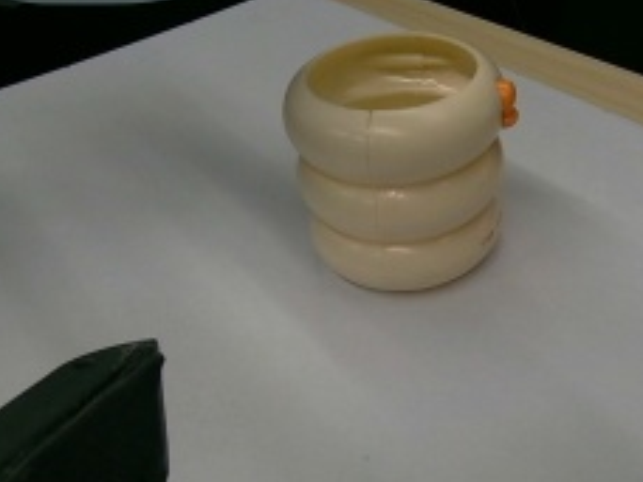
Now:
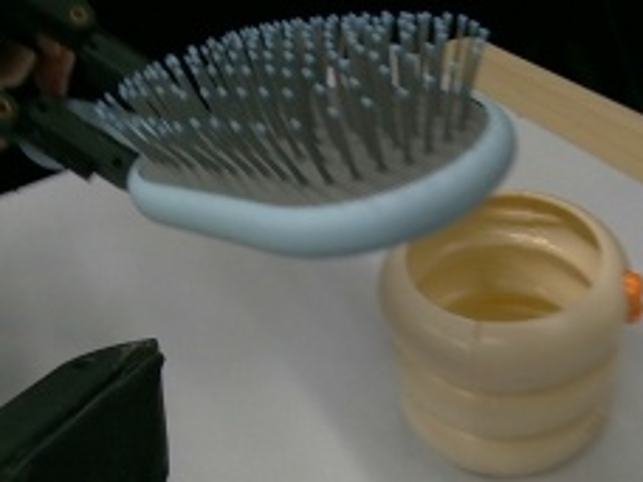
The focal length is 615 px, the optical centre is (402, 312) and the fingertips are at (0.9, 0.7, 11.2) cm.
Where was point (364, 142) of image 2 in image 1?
out of view
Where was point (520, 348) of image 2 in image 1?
[407, 135]
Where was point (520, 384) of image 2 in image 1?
[411, 173]
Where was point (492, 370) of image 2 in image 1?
[384, 159]
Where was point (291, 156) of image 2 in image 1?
out of view
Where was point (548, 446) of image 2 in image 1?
[444, 254]
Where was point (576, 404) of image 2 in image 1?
[465, 204]
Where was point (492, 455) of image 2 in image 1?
[393, 264]
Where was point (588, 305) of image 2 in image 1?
[466, 96]
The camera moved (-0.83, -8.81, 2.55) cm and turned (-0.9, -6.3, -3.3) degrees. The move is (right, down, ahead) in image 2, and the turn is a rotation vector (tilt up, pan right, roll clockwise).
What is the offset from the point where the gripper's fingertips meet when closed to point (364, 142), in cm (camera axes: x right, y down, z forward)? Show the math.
Same point in image 1: out of view, so can't triangulate
Depth: about 14.3 cm
Right of the camera = (x - centre x) * depth / focal length = (364 - 402) * 14.3 / 615 = -0.9 cm
Down from the camera = (y - centre y) * depth / focal length = (142 - 312) * 14.3 / 615 = -4.0 cm
Offset = (right, down, depth) - fingertips = (-0.9, -4.0, 14.3) - (0.9, 0.7, 11.2) = (-1.8, -4.7, 3.1) cm
Between the fingers? no
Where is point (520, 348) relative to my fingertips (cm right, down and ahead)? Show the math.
Same point in image 1: (407, 135)
Lens distortion: small
Without the rotation = (407, 135) rotated by (0.9, 6.3, 3.3) degrees = (486, 126)
Parallax in y = 126 - 348 = -222 px
Pixels from centre = 126 - 312 = -186 px
Depth = (focal length * move down - pixels from centre * move ahead) / parallax = (615 * (-8.81) - (-186) * 2.55) / (-222) = (-5418.15 - (-474.3)) / (-222) = -4943.85 / (-222) = 22.3 cm
Right of the camera = (x - centre x) * depth / focal length = (520 - 402) * 22.3 / 615 = 4.3 cm
Down from the camera = (y - centre y) * depth / focal length = (348 - 312) * 22.3 / 615 = 1.3 cm
Offset = (right, down, depth) - fingertips = (4.3, 1.3, 22.3) - (0.9, 0.7, 11.2) = (3.4, 0.6, 11.1) cm
Between the fingers? no
